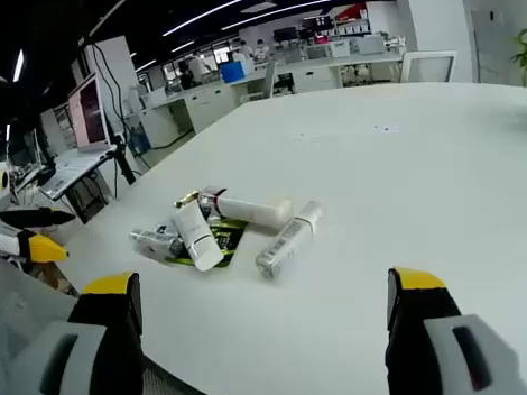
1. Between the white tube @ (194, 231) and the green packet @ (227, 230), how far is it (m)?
Roughly 0.056 metres in a straight line.
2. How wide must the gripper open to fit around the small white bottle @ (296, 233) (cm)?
3.5 centimetres wide.
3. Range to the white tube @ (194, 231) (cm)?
I'd say 33.2 centimetres.
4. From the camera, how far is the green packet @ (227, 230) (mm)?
Somewhere near 366 millimetres.
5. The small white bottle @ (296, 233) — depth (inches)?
Estimated at 11.2 inches.
